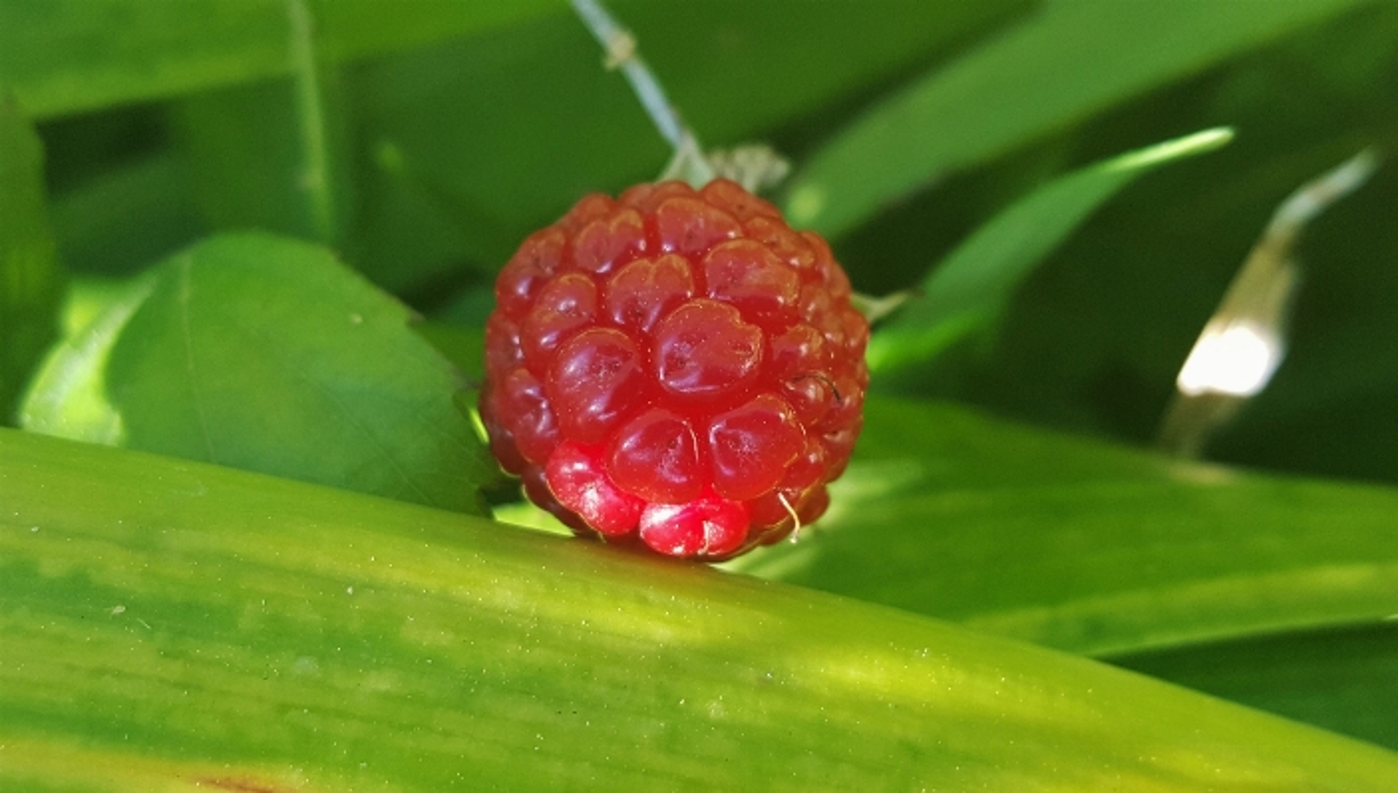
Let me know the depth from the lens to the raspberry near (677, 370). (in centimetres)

5.1 cm.

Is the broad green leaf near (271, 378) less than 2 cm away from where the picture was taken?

No.

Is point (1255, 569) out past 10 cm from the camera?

No.

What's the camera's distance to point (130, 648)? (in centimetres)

4.7 cm.

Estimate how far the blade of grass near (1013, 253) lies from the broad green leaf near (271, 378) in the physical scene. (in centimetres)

3.3 cm.

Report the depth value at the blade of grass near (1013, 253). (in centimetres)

6.6 cm.

